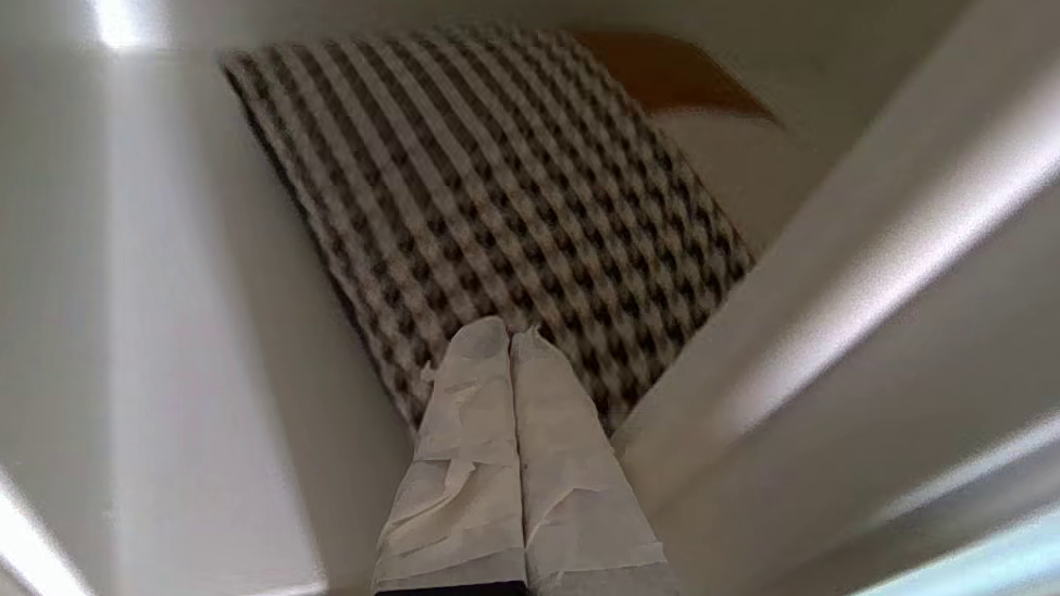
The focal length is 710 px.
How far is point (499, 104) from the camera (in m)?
0.52
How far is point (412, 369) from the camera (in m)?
0.43
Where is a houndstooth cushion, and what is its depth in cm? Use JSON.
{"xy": [498, 185], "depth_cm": 46.8}
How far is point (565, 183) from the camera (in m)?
0.48
